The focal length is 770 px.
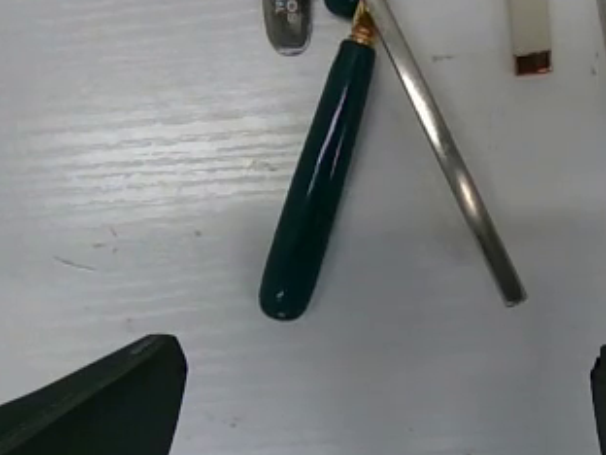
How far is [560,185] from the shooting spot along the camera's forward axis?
22.4 cm

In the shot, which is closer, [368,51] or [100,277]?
[368,51]

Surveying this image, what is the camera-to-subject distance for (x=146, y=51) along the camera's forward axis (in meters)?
0.230

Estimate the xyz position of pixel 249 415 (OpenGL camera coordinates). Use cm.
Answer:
(-1.6, -5.8, -23.8)

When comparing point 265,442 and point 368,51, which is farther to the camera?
point 265,442

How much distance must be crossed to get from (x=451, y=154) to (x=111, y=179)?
100 mm

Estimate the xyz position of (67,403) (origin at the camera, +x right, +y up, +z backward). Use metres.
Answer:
(-0.033, -0.025, -0.111)

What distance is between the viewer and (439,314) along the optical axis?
23.1 cm

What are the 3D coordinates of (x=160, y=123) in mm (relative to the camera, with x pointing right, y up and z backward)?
(-40, 30, -232)

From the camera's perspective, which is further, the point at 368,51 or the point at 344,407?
the point at 344,407

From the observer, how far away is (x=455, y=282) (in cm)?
23.0

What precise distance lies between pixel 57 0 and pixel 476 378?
0.542 feet

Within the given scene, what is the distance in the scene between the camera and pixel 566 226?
0.739 feet

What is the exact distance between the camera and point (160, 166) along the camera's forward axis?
0.233 m

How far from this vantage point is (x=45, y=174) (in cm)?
23.6

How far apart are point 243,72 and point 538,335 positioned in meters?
0.119

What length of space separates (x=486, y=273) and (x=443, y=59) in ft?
0.213

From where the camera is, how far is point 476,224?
8.60 inches

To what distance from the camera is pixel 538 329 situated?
0.750ft

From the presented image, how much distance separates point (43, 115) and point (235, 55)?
58 millimetres
